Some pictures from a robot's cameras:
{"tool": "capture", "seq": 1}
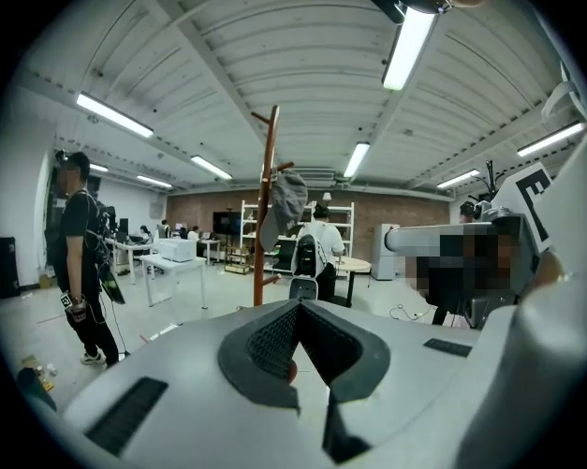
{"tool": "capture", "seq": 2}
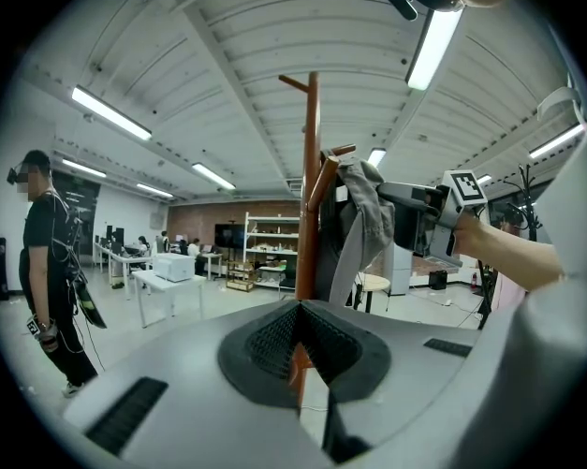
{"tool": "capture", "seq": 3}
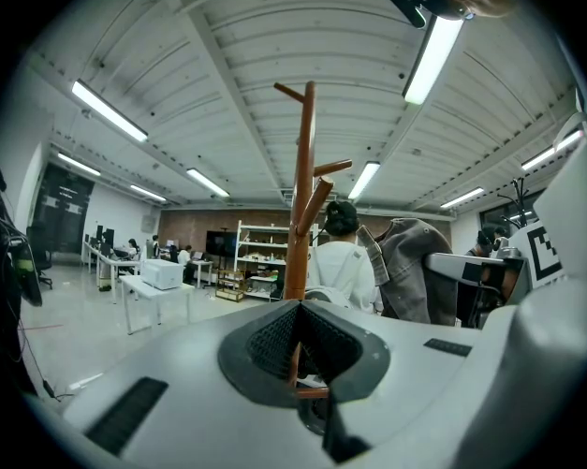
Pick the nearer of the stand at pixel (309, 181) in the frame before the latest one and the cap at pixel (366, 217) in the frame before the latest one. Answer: The cap.
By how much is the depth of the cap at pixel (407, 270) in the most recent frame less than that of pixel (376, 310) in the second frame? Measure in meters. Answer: 2.06 m.
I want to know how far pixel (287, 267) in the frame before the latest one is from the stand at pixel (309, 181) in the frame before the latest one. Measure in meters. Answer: 2.88 m.
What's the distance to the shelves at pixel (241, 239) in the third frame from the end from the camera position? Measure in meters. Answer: 3.70 m.
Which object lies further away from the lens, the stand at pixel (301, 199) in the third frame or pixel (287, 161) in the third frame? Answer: Pixel (287, 161) in the third frame.
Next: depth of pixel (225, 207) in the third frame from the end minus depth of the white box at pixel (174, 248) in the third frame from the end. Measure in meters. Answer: 2.84 m.
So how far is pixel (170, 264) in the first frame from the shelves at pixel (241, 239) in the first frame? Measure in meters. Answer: 2.39 m.
